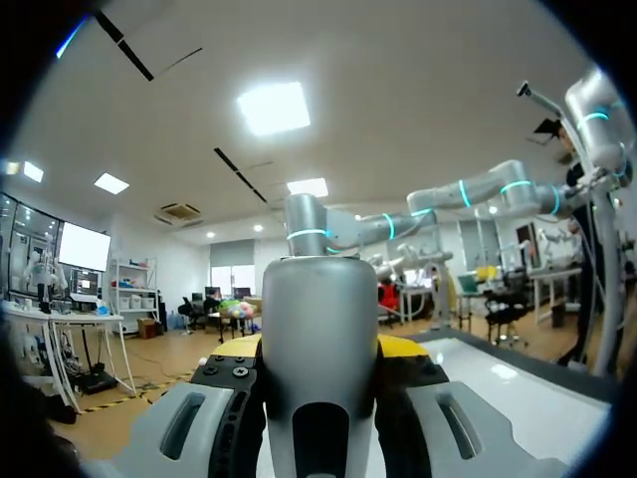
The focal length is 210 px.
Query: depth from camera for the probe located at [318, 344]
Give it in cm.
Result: Approx. 7 cm.
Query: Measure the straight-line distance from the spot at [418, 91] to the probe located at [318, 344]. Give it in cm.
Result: Approx. 234 cm.
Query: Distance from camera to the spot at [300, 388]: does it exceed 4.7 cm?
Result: Yes.
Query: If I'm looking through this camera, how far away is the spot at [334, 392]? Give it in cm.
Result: Approx. 7 cm.
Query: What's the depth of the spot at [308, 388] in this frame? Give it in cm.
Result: Approx. 7 cm.
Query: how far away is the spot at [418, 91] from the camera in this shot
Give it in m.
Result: Approx. 1.51 m.
